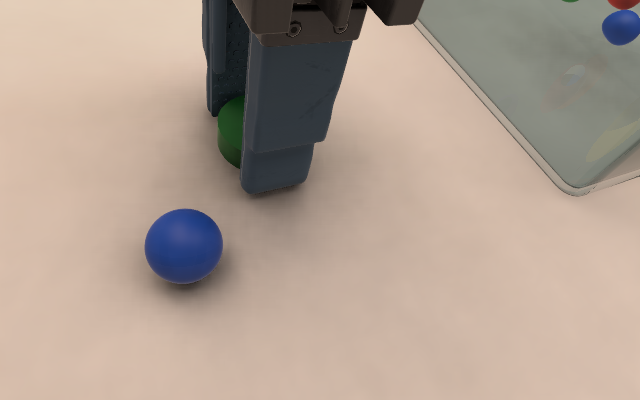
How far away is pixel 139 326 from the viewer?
14.0cm

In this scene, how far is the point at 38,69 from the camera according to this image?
199mm

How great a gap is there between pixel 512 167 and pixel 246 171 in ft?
0.475

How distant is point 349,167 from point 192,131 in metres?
0.075

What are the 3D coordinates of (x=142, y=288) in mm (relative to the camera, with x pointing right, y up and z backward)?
(-62, -31, -148)

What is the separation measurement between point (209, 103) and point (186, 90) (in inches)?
0.83

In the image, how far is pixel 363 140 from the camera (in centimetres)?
21.5

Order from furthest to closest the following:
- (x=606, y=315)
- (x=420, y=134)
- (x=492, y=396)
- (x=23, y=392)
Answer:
1. (x=420, y=134)
2. (x=606, y=315)
3. (x=492, y=396)
4. (x=23, y=392)

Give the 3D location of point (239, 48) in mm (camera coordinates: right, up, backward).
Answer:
(-34, 64, -178)

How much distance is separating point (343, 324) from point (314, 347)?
0.014 meters

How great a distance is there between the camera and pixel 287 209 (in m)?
0.180

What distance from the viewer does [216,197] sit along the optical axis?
176 mm

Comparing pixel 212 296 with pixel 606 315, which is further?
pixel 606 315

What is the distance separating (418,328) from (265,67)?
0.109m

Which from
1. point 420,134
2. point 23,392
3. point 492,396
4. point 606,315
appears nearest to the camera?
point 23,392

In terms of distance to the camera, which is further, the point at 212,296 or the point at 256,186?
the point at 256,186

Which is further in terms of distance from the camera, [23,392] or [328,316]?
[328,316]

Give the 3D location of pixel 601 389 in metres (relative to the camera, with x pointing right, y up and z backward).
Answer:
(0.107, -0.072, -0.160)

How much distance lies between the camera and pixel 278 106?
13.8 cm

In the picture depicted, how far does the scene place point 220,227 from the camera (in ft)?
0.552

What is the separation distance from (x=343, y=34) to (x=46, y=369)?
135 millimetres

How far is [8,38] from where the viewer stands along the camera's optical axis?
20.7cm

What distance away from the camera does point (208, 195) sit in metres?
0.176
